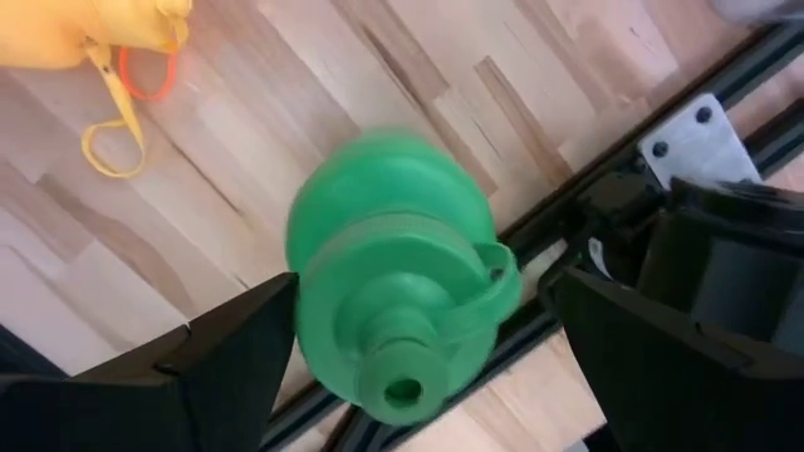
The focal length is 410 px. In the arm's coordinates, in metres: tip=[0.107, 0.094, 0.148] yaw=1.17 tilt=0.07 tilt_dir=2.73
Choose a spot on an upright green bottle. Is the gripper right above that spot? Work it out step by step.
Upright green bottle: at (391, 295)
Spot straight below the gripper: (440, 295)
Offset right in the image ≈ -0.012 m
Offset up in the image ≈ 0.006 m
Image right, in the arm's axes = (cos(yaw), sin(yaw)) = (cos(1.17), sin(1.17)) = (0.390, 0.921)
Image up, in the arm's axes = (-sin(yaw), cos(yaw)) = (-0.921, 0.390)
Move = offset right · image right + offset up · image up = -0.012 · (0.390, 0.921) + 0.006 · (-0.921, 0.390) = (-0.010, -0.009) m
Target = tip + move = (0.107, 0.094) + (-0.010, -0.009) = (0.097, 0.085) m
Distance to move = √((-0.010)² + (-0.009)²) = 0.013 m
Lined up (within 0.02 m)? 0.013 < 0.02, so yes
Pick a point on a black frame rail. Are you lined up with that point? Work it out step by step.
Black frame rail: at (591, 188)
Spot straight below the gripper: (440, 295)
Offset right in the image ≈ 0.096 m
Offset up in the image ≈ 0.004 m
Image right, in the arm's axes = (cos(yaw), sin(yaw)) = (cos(1.17), sin(1.17)) = (0.390, 0.921)
Image up, in the arm's axes = (-sin(yaw), cos(yaw)) = (-0.921, 0.390)
Move = offset right · image right + offset up · image up = 0.096 · (0.390, 0.921) + 0.004 · (-0.921, 0.390) = (0.034, 0.090) m
Target = tip + move = (0.107, 0.094) + (0.034, 0.090) = (0.141, 0.184) m
Distance to move = √(0.034² + 0.090²) = 0.096 m
Lined up (within 0.02 m)? 0.096 ≥ 0.02, so no
